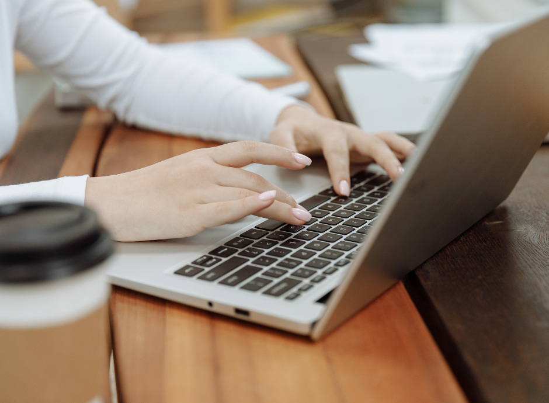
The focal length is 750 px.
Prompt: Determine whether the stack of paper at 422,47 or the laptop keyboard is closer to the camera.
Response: laptop keyboard

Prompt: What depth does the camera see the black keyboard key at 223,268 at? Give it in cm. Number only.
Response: 53.2

